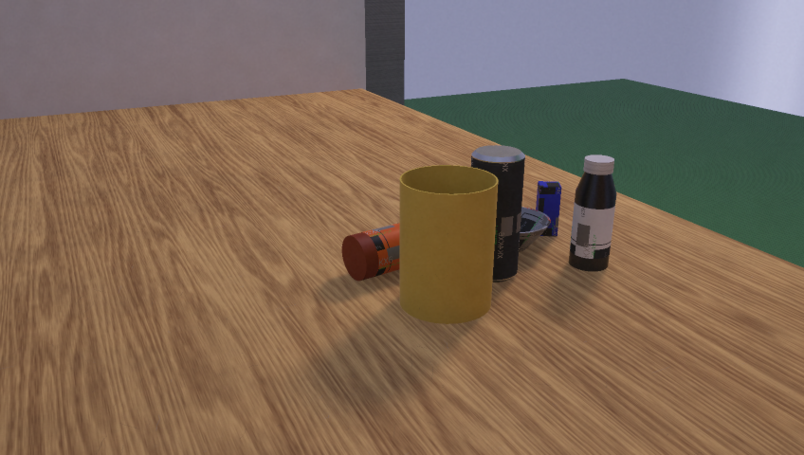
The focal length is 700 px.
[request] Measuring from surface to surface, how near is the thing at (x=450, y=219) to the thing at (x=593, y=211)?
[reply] 12.0 cm
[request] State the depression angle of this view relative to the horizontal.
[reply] 21°
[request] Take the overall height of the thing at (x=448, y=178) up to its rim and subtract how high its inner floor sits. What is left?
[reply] 12.3 cm
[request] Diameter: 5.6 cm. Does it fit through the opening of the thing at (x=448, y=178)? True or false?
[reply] True
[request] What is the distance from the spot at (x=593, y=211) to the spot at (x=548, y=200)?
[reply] 10.4 cm
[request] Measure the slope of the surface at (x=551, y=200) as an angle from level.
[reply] 90°
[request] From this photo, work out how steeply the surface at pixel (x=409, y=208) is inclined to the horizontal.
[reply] 90°
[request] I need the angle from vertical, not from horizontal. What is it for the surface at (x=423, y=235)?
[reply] 0°
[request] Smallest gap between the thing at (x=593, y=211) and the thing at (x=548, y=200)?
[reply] 5.9 cm
